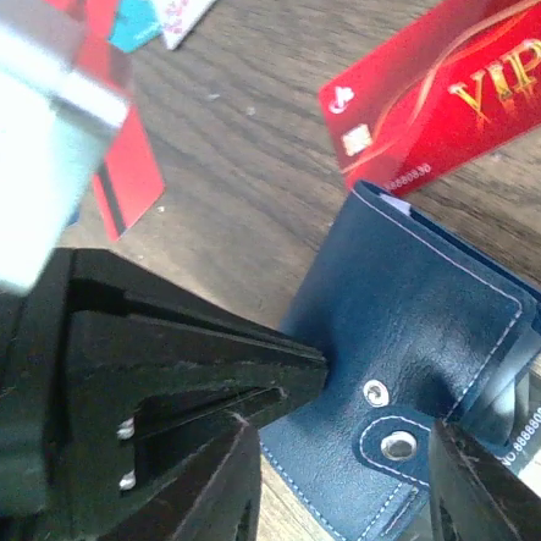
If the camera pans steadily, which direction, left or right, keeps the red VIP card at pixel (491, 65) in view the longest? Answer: Right.
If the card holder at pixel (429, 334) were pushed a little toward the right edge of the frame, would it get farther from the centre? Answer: Yes.
